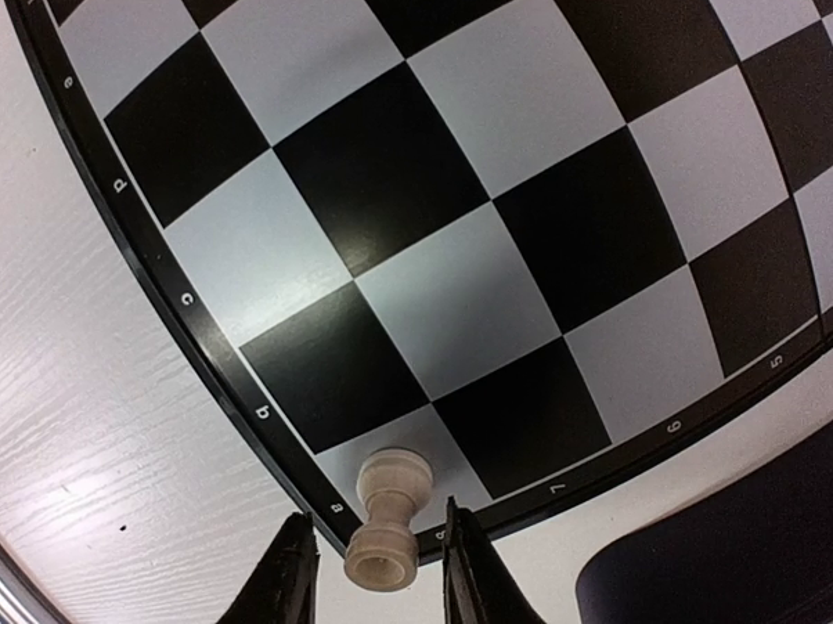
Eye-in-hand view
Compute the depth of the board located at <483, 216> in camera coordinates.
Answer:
8.9cm.
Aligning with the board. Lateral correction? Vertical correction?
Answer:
Right 2.1cm, up 6.2cm.
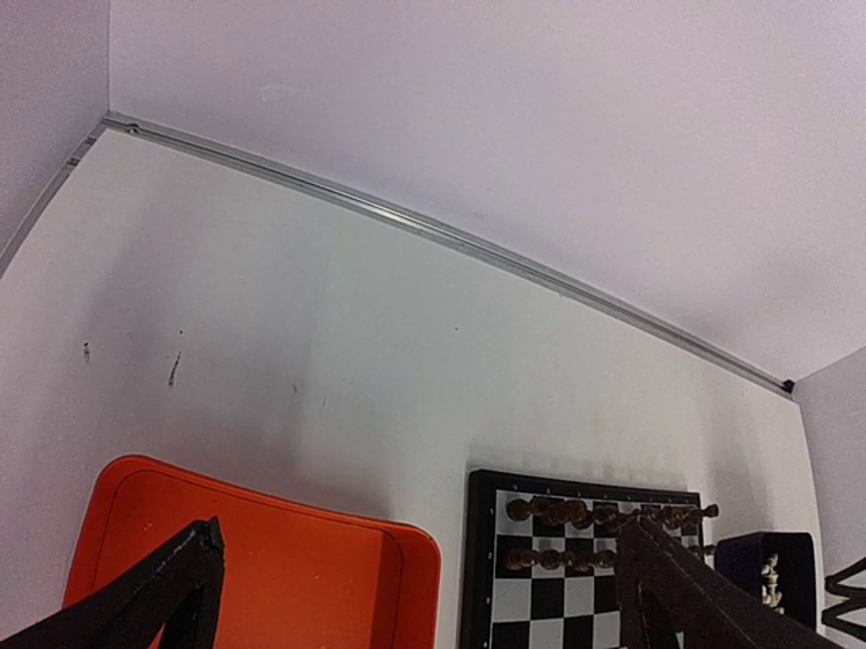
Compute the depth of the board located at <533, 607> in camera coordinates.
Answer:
27.5cm.
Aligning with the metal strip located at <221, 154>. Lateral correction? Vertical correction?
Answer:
Left 18.5cm, up 6.1cm.
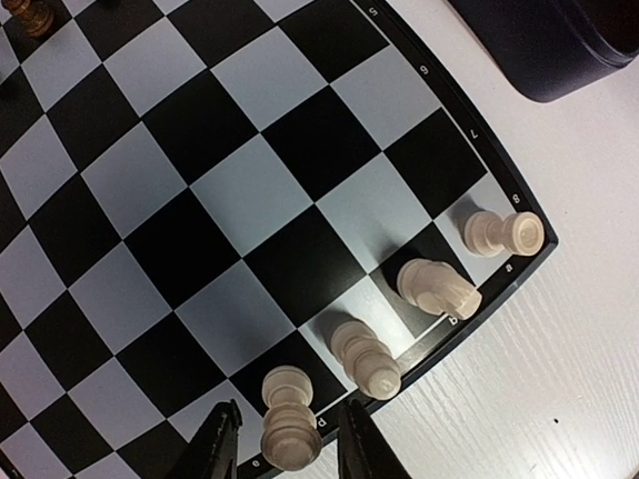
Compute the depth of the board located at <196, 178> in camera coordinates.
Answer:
13.0cm.
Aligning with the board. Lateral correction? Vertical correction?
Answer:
Left 3.3cm, up 4.7cm.
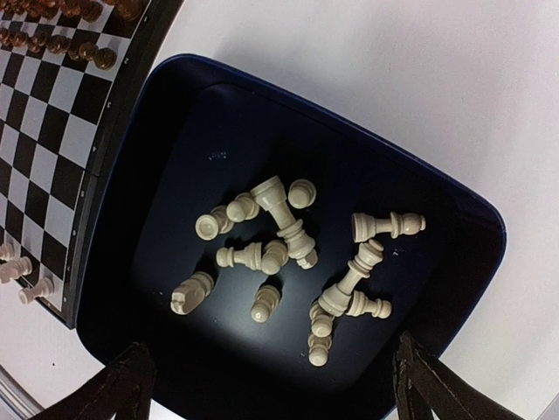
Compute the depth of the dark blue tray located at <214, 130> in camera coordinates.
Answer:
17.7cm.
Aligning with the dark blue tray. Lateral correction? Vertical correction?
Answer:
Left 3.4cm, up 5.3cm.
